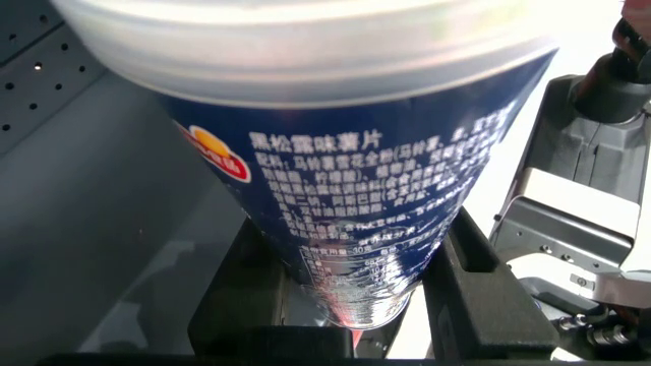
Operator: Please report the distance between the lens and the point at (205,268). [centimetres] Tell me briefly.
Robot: Around 22.4 cm.
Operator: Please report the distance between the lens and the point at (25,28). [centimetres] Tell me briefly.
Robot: Around 23.4 cm.
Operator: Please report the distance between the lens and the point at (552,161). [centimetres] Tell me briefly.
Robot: Around 45.5 cm.
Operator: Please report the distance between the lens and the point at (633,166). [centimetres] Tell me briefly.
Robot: Around 44.9 cm.
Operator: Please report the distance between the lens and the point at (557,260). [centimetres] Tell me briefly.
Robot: Around 41.0 cm.
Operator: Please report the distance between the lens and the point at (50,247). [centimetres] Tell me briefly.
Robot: Around 21.3 cm.
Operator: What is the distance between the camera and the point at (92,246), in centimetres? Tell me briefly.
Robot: 21.8 cm, roughly.
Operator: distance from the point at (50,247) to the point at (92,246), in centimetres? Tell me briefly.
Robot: Looks like 2.4 cm.
